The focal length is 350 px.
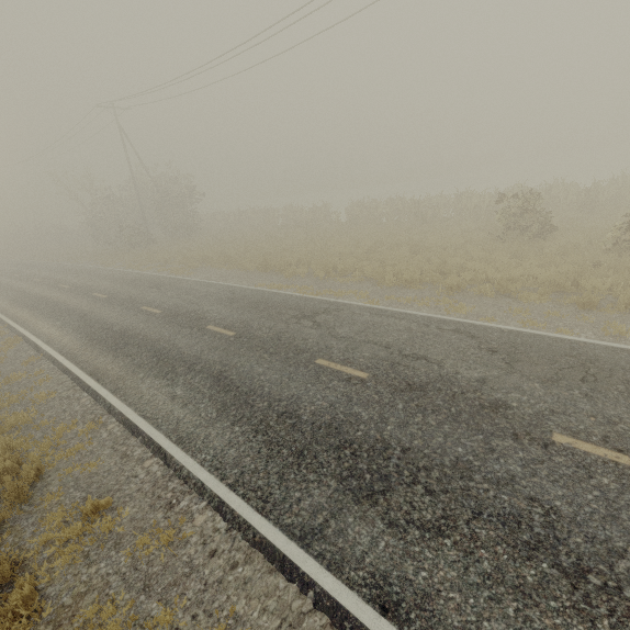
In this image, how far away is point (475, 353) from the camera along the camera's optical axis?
7833 mm

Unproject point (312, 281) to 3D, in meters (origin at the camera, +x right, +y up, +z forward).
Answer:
(-0.11, 1.48, 15.61)

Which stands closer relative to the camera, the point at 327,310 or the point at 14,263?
the point at 327,310

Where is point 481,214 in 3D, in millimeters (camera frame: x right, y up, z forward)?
(9754, 5875, 20480)

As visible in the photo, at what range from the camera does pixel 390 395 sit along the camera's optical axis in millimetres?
6941

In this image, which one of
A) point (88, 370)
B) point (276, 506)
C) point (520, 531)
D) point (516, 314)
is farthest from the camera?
point (88, 370)

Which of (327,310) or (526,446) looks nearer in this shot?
(526,446)

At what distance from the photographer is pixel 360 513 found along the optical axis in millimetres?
4823

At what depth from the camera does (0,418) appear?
29.9 ft

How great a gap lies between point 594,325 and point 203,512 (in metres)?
9.59

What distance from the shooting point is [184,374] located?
9.23 metres

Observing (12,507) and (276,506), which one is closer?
(276,506)

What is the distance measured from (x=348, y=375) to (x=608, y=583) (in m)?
5.04

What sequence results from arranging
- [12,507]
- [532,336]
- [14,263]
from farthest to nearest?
[14,263] → [532,336] → [12,507]

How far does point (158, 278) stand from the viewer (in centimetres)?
2030

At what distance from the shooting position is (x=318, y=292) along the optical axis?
44.3ft

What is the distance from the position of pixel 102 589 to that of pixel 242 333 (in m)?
7.03

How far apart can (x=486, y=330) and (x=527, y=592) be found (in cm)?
611

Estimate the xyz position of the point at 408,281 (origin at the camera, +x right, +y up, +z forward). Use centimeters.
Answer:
(354, 126, 1317)

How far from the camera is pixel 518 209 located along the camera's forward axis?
1523cm
